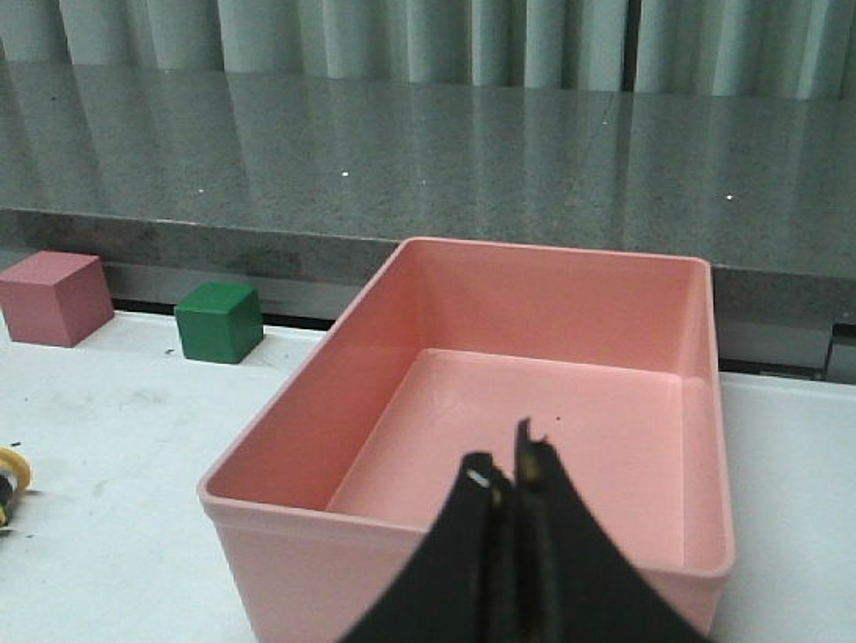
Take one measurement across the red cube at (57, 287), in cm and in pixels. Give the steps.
Physical span: about 8.1 cm
Opposite edges: (57, 253), (57, 344)
Apparent span = 344 - 253 = 91 px
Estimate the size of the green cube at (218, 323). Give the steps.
Physical span: about 6.7 cm
Opposite edges: (218, 283), (218, 361)
Apparent span = 361 - 283 = 78 px
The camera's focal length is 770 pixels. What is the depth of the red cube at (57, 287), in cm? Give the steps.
Distance from the camera = focal length * physical span / apparent span = 770 * 8.1 / 91 = 68.5 cm
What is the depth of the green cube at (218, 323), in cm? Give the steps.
Distance from the camera = focal length * physical span / apparent span = 770 * 6.7 / 78 = 66.1 cm
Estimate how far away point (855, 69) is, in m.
1.121
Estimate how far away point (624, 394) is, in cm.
59.3
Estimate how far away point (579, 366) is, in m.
0.629
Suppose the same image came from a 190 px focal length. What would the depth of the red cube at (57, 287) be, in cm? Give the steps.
Distance from the camera = focal length * physical span / apparent span = 190 * 8.1 / 91 = 16.9 cm
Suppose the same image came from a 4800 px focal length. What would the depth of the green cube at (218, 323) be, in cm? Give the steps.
Distance from the camera = focal length * physical span / apparent span = 4800 * 6.7 / 78 = 412.3 cm
